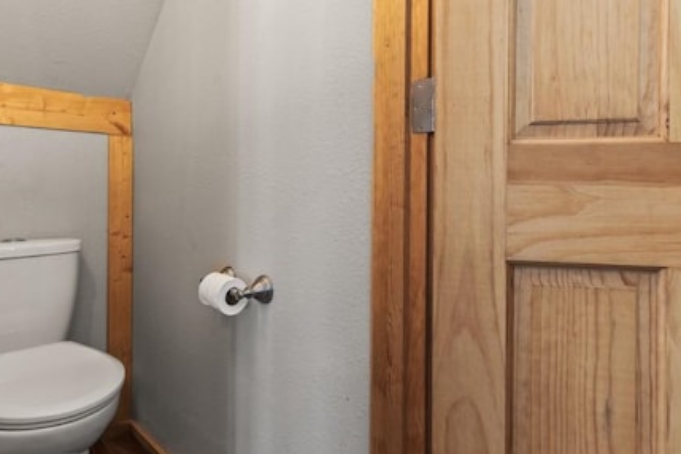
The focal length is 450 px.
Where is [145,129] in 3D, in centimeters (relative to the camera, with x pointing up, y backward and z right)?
(38, -174, -76)

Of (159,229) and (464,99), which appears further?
(159,229)

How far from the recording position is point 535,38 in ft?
2.09

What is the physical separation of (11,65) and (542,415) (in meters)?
1.86

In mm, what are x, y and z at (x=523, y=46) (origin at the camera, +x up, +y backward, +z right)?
(262, -648, 265)

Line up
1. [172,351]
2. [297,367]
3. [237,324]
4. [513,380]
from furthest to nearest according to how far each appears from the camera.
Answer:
[172,351]
[237,324]
[297,367]
[513,380]

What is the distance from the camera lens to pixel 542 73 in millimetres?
636

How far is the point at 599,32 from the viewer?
60cm

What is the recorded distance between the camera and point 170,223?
1.59 meters

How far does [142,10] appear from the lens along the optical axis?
5.21 feet

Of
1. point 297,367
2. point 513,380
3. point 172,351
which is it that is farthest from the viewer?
point 172,351

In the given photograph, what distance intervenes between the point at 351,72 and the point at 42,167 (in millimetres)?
1358

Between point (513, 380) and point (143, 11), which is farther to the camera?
point (143, 11)

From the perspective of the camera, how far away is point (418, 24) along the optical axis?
0.74m

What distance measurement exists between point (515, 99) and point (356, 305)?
48cm

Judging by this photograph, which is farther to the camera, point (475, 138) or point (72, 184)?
point (72, 184)

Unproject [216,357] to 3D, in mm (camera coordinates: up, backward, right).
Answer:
(-381, -1337, -362)

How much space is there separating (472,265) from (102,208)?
5.24ft

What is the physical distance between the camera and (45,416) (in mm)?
1028

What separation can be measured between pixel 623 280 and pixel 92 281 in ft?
5.90

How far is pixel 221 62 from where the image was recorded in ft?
4.18

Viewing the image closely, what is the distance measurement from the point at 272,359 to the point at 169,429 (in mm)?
748

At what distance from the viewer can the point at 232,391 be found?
1273 mm
